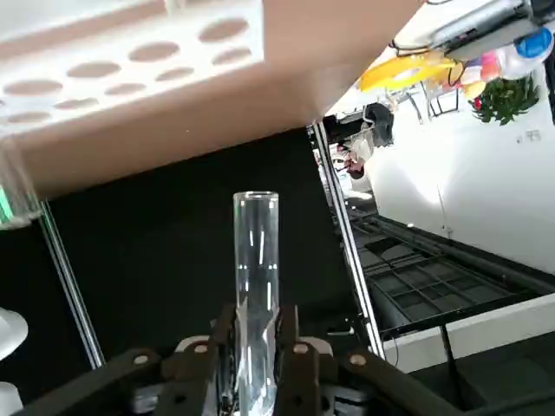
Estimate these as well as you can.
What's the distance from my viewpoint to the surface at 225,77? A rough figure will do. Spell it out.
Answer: fifty-one centimetres
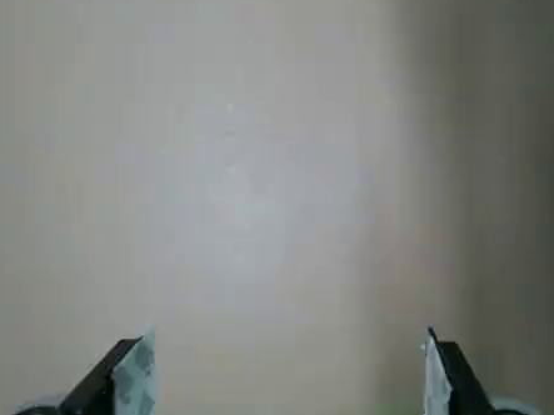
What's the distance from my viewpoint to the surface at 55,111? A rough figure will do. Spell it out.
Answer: sixty centimetres
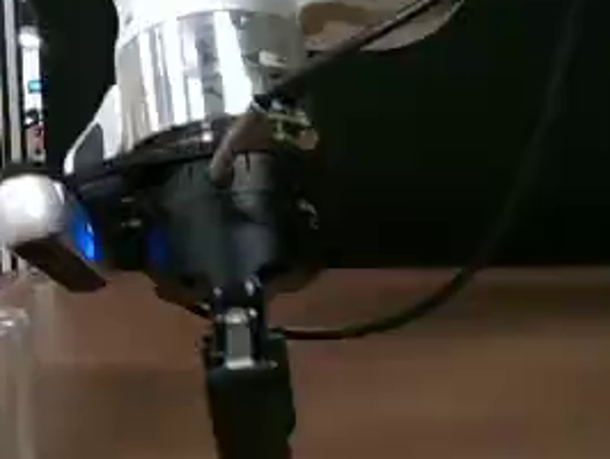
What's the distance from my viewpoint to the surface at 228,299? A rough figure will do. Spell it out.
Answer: thirty-two centimetres
